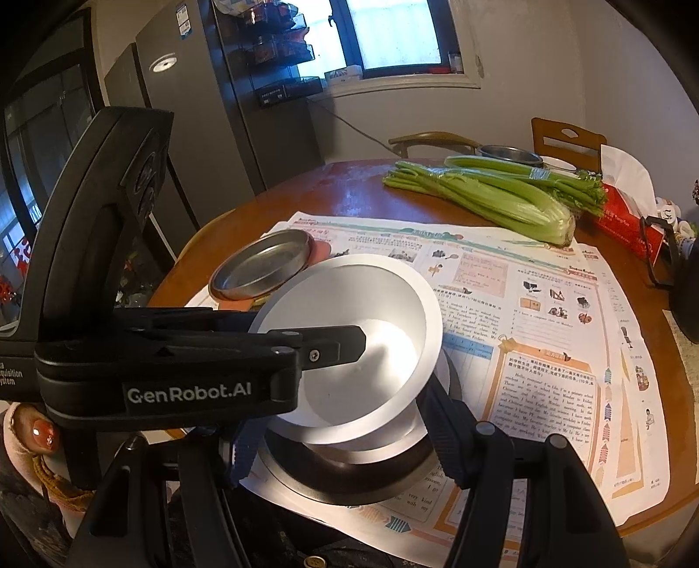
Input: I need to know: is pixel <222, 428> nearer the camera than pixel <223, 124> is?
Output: yes
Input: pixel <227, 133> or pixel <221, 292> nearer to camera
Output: pixel <221, 292>
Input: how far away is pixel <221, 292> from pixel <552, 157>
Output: about 132.3cm
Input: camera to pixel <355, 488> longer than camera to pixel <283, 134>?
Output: no
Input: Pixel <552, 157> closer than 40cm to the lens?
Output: no
